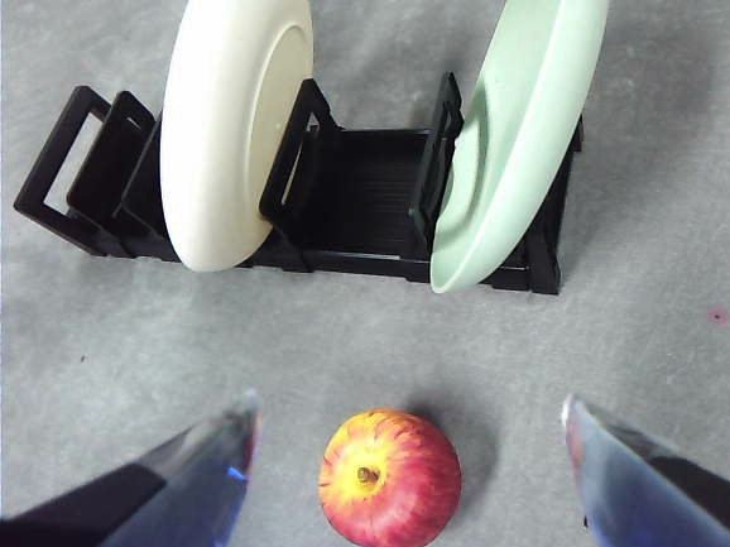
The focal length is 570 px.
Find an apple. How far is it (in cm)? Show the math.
Position in the image: (392, 468)
Endpoints: (322, 467), (458, 496)
Size in the image = √((458 - 322)² + (496 - 467)²) = 139 px
Actual size ≈ 7.0 cm
Distance from the camera = focal length · actual size / size in the image = 570 · 7.0 / 139 = 28.7 cm
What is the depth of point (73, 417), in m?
0.42
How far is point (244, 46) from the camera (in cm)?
27.0
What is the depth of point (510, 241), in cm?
24.2
